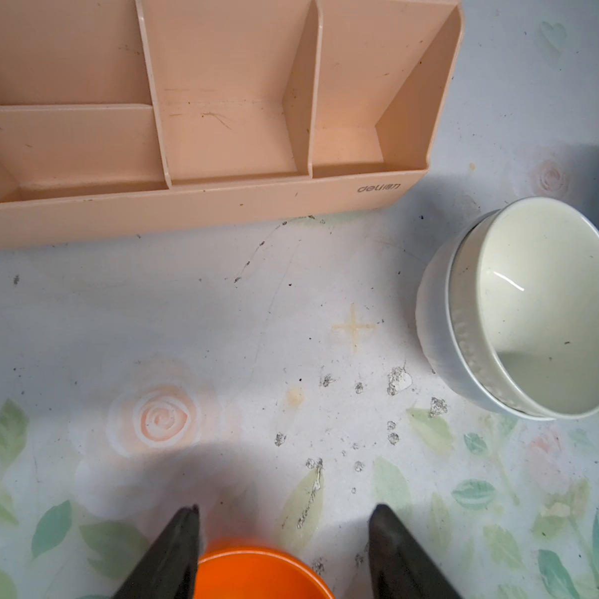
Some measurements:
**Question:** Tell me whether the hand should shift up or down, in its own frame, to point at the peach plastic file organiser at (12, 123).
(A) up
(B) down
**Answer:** (A) up

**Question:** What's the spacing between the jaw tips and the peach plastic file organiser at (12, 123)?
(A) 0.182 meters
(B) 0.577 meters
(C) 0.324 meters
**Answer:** (A) 0.182 meters

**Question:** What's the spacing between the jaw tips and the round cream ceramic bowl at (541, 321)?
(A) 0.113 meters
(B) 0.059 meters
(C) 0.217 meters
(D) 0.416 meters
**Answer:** (C) 0.217 meters

